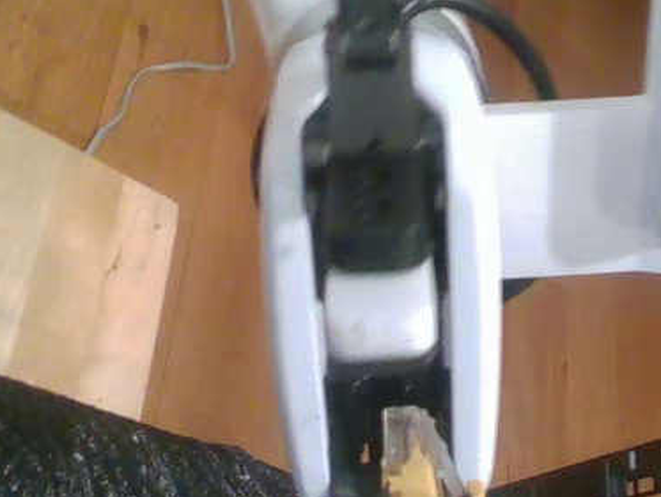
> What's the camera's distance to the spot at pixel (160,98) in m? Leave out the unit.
1.86
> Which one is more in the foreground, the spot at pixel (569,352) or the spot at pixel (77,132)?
spot at pixel (77,132)
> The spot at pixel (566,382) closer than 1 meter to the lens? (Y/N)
N
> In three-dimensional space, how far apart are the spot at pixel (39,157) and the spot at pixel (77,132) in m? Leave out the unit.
1.05
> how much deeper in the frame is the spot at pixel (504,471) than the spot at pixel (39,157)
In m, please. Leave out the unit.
1.41
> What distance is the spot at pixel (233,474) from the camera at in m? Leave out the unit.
0.59
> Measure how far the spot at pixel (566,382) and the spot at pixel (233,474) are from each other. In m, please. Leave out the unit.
1.86
